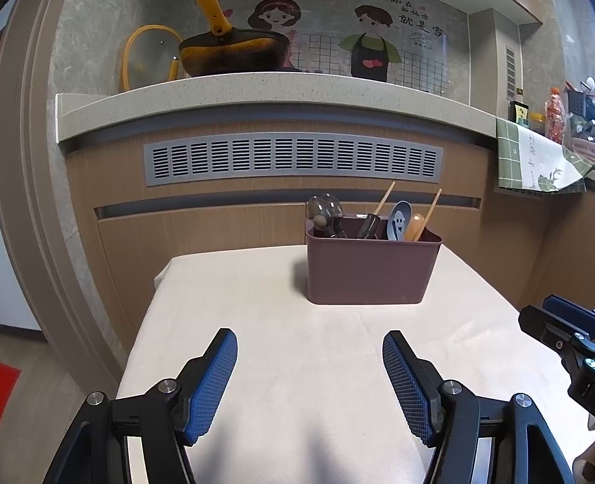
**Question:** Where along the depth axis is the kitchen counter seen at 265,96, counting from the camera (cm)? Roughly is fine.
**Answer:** 39 cm.

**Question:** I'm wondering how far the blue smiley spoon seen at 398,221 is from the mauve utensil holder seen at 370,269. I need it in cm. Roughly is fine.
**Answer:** 10 cm.

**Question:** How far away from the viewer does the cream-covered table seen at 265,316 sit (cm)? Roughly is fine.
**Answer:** 34 cm.

